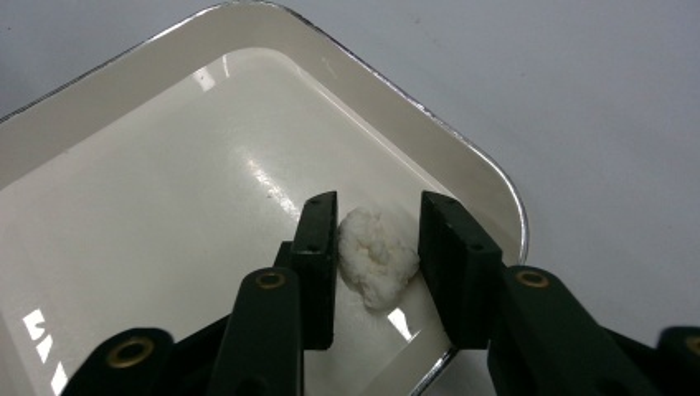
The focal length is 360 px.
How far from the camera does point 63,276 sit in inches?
4.46

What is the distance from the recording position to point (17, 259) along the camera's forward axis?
11.7cm

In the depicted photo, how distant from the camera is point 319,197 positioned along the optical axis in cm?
9.2

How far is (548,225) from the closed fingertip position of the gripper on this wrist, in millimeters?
57

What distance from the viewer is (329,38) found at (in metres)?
0.131

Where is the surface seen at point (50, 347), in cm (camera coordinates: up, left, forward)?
(-4.4, 8.7, 10.4)

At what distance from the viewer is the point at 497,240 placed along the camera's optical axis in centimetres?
10.1

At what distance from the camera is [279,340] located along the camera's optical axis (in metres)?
0.052

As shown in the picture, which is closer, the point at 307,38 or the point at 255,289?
the point at 255,289

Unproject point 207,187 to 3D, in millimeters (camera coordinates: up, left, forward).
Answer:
(4, 50, 126)

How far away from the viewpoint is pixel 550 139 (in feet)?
0.432

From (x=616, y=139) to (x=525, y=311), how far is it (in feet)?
0.354

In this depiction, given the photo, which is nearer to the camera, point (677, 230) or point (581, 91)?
point (677, 230)

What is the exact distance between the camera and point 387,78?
14.9cm

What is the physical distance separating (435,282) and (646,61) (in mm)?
143

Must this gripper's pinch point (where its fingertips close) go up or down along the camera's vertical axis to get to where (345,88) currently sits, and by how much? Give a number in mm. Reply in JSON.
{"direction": "up", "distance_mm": 48}

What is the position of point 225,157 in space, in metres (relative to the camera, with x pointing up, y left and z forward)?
(0.015, 0.046, 0.132)

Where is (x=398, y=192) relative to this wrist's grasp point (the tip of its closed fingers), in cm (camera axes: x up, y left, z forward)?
(0.8, -0.8, 0.9)

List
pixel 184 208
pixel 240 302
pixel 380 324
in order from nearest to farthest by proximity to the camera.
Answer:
pixel 240 302 → pixel 380 324 → pixel 184 208

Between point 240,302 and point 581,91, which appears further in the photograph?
point 581,91

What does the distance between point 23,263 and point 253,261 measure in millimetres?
76

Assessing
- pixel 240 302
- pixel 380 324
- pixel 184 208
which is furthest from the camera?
pixel 184 208

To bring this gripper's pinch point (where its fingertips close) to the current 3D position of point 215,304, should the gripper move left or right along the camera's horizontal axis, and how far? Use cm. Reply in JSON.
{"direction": "left", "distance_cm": 4.9}

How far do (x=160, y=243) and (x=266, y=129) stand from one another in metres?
0.055

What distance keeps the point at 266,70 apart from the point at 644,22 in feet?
0.549

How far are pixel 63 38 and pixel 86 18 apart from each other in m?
0.015

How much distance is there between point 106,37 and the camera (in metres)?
0.167
